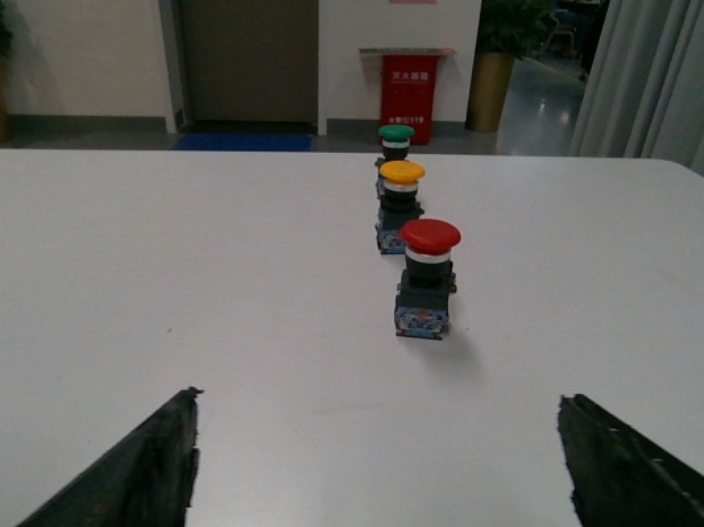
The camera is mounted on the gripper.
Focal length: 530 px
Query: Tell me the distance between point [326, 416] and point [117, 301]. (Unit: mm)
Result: 202 mm
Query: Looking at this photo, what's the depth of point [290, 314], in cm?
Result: 38.6 cm
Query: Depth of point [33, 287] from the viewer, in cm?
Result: 40.8 cm
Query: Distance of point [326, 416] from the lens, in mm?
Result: 296 mm
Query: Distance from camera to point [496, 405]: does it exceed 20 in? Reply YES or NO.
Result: NO
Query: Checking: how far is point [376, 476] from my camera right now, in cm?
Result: 26.2 cm
